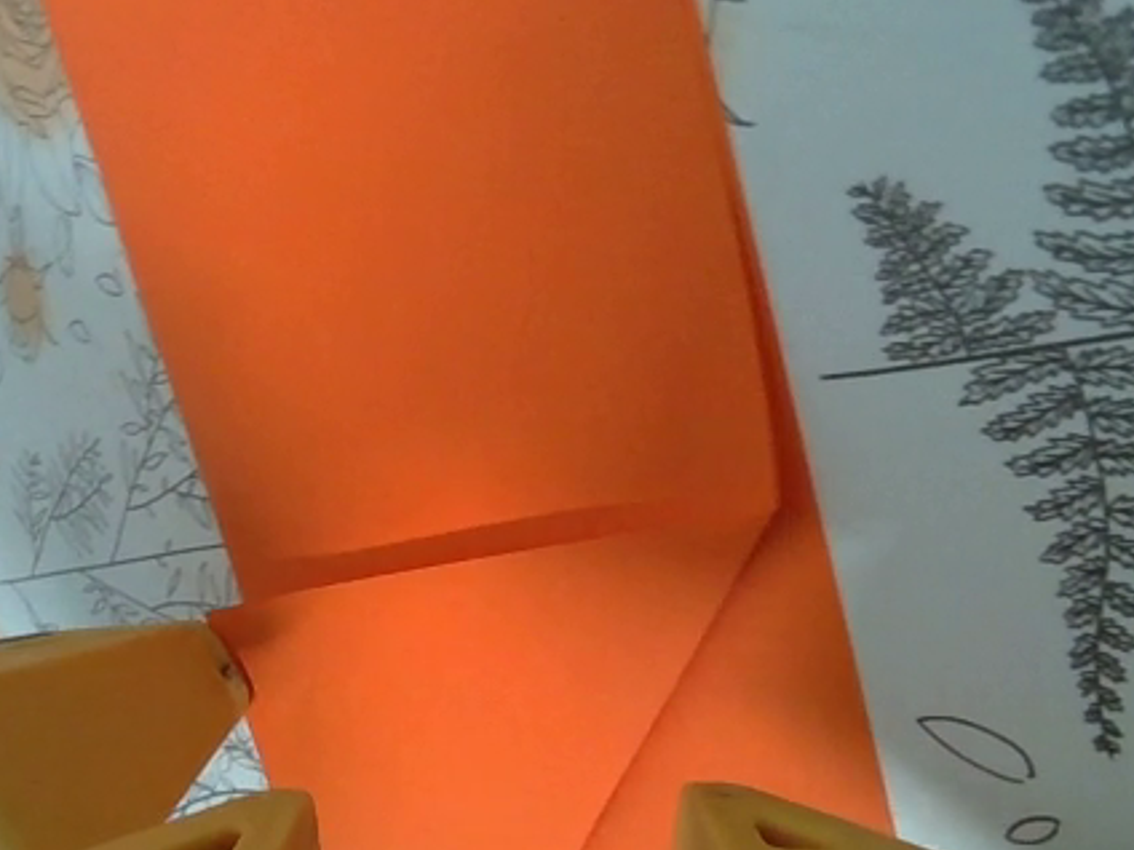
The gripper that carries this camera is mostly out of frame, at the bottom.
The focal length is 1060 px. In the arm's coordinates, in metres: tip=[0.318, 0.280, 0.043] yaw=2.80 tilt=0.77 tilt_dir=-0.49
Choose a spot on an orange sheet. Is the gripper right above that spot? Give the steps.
Orange sheet: at (421, 167)
Where the gripper would land: (680, 711)
Error right in the image ~ -0.037 m
Error up in the image ~ 0.055 m
Image right, in the arm's axes = (cos(yaw), sin(yaw)) = (cos(2.80), sin(2.80)) = (-0.942, 0.335)
Image up, in the arm's axes = (-sin(yaw), cos(yaw)) = (-0.335, -0.942)
Move = error right * image right + error up * image up = -0.037 * (-0.942, 0.335) + 0.055 * (-0.335, -0.942) = (0.016, -0.064) m
Target = tip + move = (0.318, 0.280) + (0.016, -0.064) = (0.334, 0.216) m
Distance to move = sqrt(0.016**2 + (-0.064)**2) = 0.066 m
Lined up (within 0.02 m)? 0.066 >= 0.02, so no
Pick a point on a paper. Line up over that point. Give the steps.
Paper: at (1052, 193)
Where the gripper would land: (680, 711)
Error right in the image ~ 0.028 m
Error up in the image ~ 0.057 m
Image right, in the arm's axes = (cos(yaw), sin(yaw)) = (cos(2.80), sin(2.80)) = (-0.942, 0.335)
Image up, in the arm's axes = (-sin(yaw), cos(yaw)) = (-0.335, -0.942)
Move = error right * image right + error up * image up = 0.028 * (-0.942, 0.335) + 0.057 * (-0.335, -0.942) = (-0.045, -0.044) m
Target = tip + move = (0.318, 0.280) + (-0.045, -0.044) = (0.273, 0.236) m
Distance to move = sqrt((-0.045)**2 + (-0.044)**2) = 0.063 m
Lined up before moving (within 0.02 m)? 0.063 >= 0.02, so no
